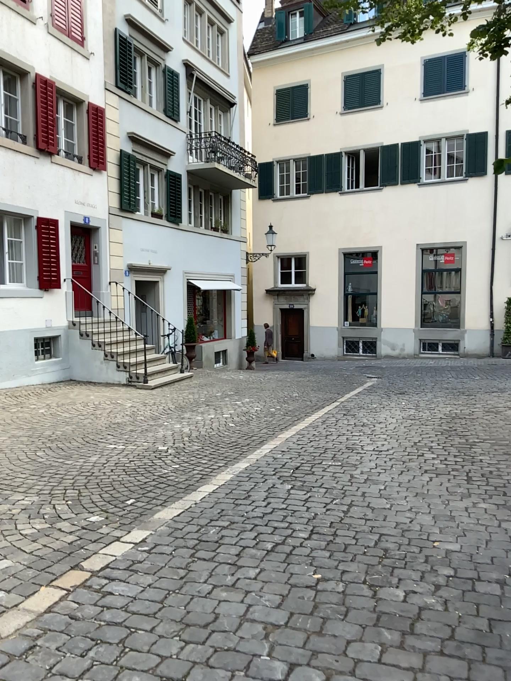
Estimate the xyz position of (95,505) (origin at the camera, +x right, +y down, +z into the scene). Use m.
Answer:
(-1.13, 1.18, 3.99)

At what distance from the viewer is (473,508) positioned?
390cm

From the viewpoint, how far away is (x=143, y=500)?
4137mm

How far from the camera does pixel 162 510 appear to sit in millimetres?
3938

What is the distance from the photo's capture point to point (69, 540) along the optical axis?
3391mm

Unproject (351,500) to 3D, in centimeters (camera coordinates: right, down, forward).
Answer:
(69, 117, 411)

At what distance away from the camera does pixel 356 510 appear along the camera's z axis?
3.89 m

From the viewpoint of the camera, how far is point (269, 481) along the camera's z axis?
4.59m

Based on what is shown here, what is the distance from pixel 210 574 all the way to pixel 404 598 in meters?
0.98

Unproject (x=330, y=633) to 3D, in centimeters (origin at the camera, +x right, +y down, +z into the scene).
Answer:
(31, 124, 238)

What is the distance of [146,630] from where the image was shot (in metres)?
2.41

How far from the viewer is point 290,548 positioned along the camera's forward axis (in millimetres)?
3275

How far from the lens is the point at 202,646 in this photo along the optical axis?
2.29 metres

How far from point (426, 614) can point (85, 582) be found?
5.45 ft
